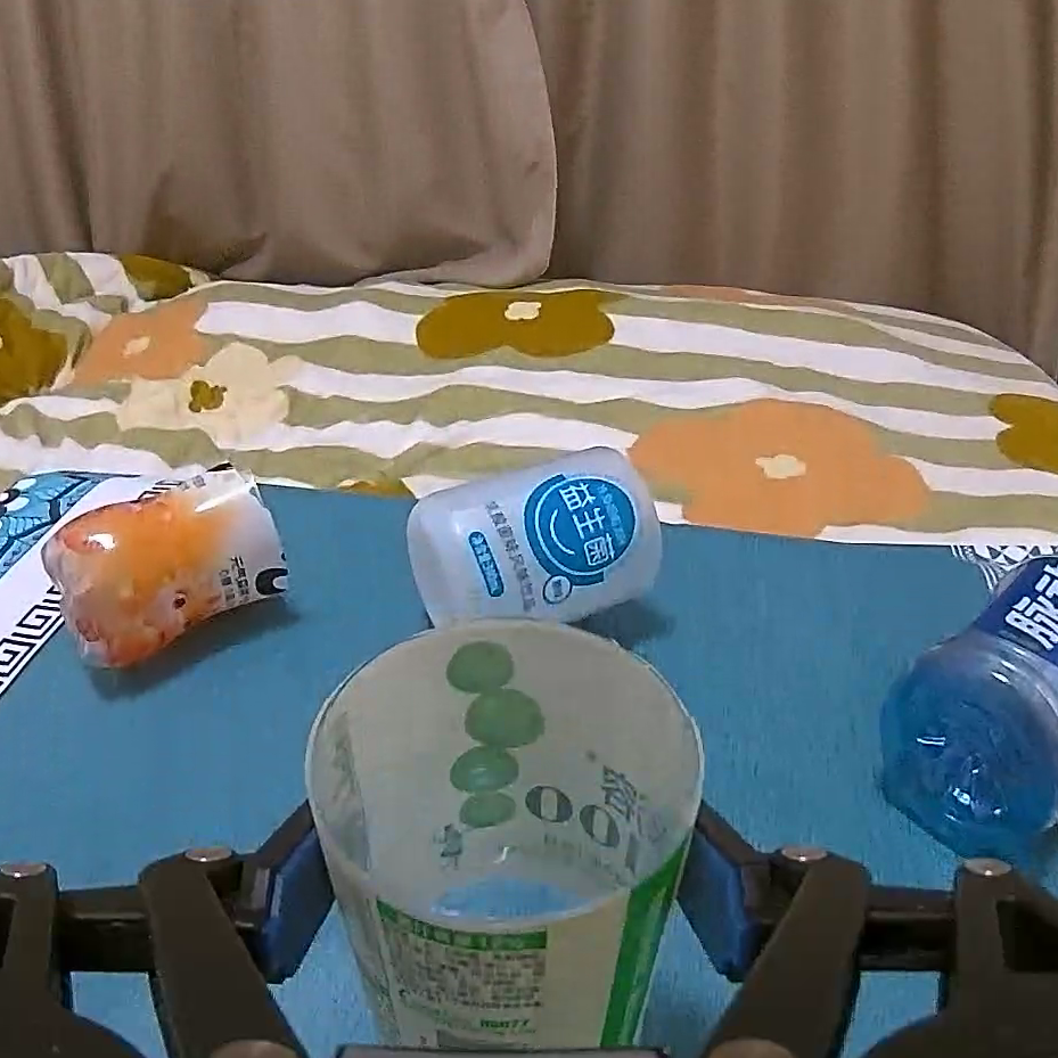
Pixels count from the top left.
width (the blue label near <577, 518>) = 1.5 in
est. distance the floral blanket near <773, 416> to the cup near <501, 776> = 30.2 in
